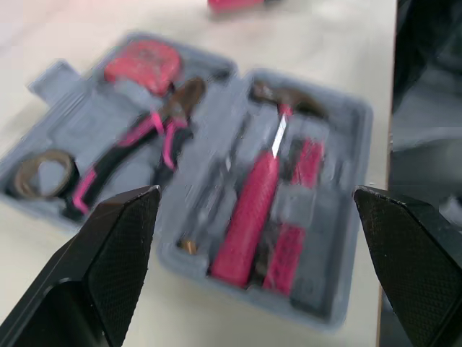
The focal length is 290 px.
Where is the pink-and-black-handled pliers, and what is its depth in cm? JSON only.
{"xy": [169, 122], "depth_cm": 23.2}
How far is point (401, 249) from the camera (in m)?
0.076
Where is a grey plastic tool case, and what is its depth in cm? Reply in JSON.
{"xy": [92, 110], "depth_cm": 24.0}
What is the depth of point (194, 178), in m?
0.203
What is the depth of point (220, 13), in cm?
35.1
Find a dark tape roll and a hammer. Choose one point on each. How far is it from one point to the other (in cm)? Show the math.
Dark tape roll: at (19, 187), depth ≈ 19.3 cm
Hammer: at (232, 265), depth ≈ 17.4 cm
Difference across the image ≈ 15.3 cm
Depth difference = 19.3 − 17.4 = 1.9 cm
Total distance = √(difference across the image² + depth difference²) = √(15.3² + 1.9²) = 15.4 cm
